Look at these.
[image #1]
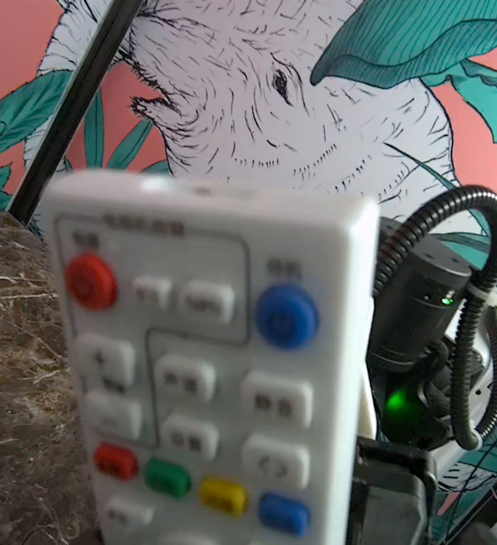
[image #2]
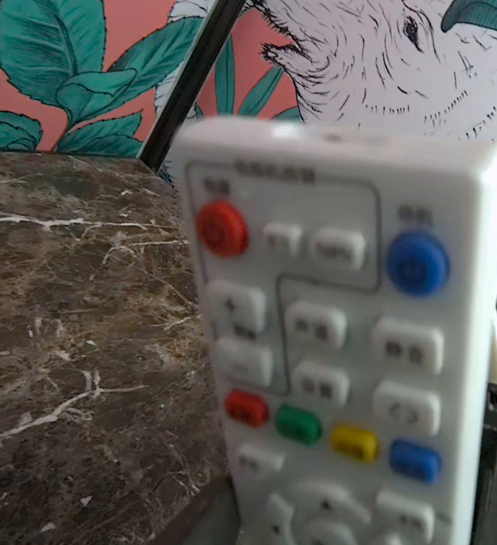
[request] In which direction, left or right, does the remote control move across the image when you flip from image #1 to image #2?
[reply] right
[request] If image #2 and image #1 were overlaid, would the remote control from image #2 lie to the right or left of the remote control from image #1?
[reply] right
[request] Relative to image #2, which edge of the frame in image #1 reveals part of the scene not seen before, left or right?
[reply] right
